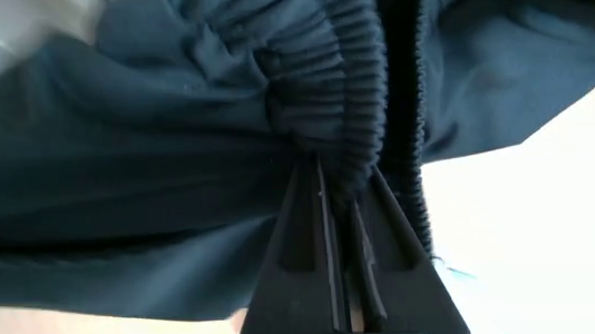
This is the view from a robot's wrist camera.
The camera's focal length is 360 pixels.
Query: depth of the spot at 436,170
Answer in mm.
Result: ~1261 millimeters
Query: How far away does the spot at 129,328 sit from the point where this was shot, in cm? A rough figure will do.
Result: ~119 centimeters
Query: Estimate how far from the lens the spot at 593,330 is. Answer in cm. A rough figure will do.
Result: ~119 centimeters
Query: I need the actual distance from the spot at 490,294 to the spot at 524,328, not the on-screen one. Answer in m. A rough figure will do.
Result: ~0.16 meters
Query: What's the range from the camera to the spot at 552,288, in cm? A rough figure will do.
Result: ~122 centimeters
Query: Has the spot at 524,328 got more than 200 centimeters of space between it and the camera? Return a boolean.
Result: false
